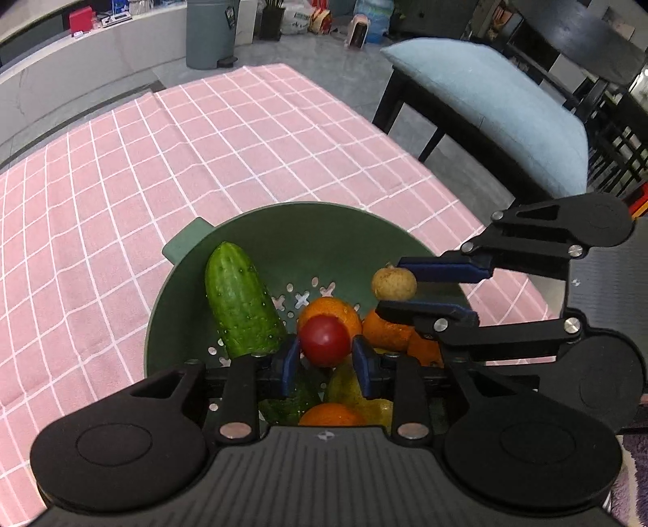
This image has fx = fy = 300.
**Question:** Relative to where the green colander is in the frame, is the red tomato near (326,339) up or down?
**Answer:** down

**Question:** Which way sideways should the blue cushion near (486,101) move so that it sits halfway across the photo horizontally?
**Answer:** left

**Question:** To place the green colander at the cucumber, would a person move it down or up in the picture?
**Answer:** down

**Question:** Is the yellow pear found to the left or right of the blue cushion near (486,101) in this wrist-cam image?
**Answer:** left

